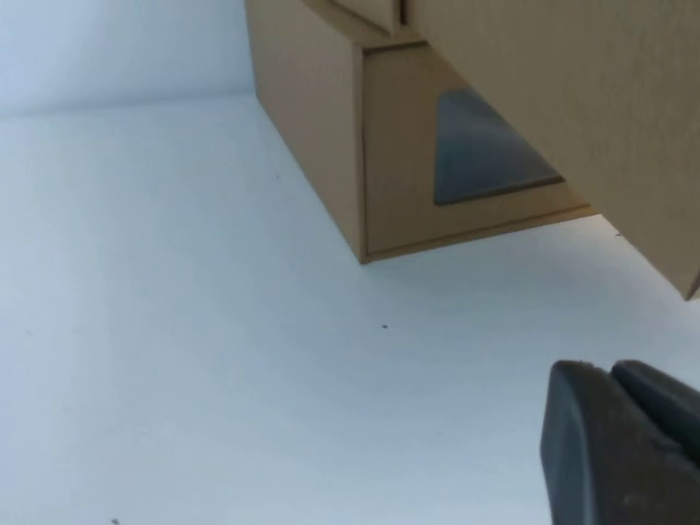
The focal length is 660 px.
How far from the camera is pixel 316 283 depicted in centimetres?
41.6

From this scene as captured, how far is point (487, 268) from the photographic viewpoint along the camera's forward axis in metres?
0.425

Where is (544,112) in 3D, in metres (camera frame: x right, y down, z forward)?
(0.077, -0.064, 0.271)

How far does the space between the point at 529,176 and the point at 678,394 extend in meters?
0.357

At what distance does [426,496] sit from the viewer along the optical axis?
291 mm

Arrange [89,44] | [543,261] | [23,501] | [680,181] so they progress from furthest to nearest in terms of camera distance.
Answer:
[89,44] → [543,261] → [23,501] → [680,181]

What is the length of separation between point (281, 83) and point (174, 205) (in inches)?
5.25

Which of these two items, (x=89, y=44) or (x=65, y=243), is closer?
(x=65, y=243)

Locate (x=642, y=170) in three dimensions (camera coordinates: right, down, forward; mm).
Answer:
(97, -33, 225)

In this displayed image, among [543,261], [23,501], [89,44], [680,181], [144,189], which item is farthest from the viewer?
[89,44]

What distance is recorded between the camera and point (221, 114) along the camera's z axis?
2.090 feet

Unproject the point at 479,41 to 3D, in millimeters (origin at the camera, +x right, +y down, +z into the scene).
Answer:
(57, -104, 304)

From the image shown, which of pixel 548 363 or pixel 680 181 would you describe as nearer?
pixel 680 181

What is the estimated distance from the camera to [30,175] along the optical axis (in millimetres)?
542

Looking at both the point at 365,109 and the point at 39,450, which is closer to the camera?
the point at 39,450

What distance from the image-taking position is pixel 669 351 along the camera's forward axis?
1.187ft

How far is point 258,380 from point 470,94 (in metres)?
0.208

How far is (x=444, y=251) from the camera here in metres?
0.442

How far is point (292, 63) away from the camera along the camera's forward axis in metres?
0.489

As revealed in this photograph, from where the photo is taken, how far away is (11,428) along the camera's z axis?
32.3 cm

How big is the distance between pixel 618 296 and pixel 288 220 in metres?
0.225

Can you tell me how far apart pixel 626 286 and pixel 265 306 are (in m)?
0.219

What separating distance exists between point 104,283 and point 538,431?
0.894 ft
